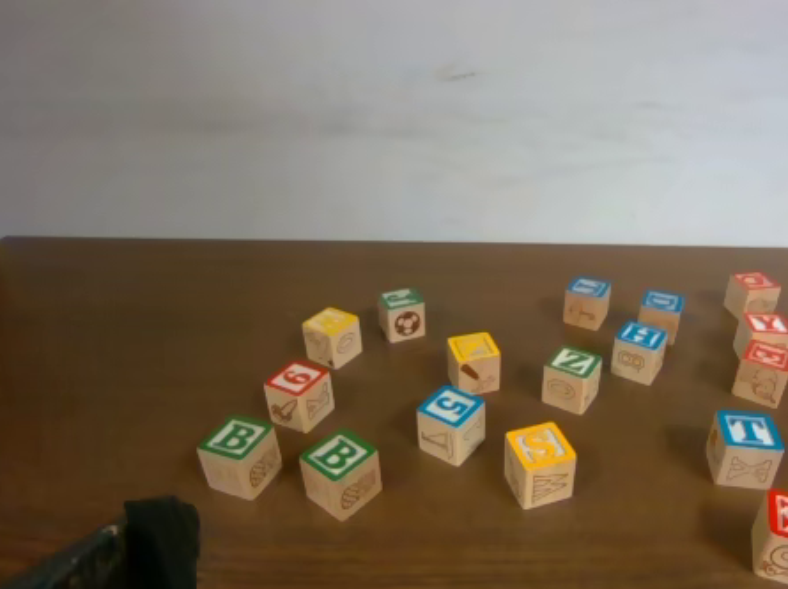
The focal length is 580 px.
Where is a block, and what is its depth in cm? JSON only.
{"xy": [540, 458], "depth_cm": 30.2}
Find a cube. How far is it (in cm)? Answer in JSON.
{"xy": [340, 466], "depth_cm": 29.8}
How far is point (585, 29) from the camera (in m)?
0.52
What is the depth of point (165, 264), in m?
0.58
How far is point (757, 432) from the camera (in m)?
0.32
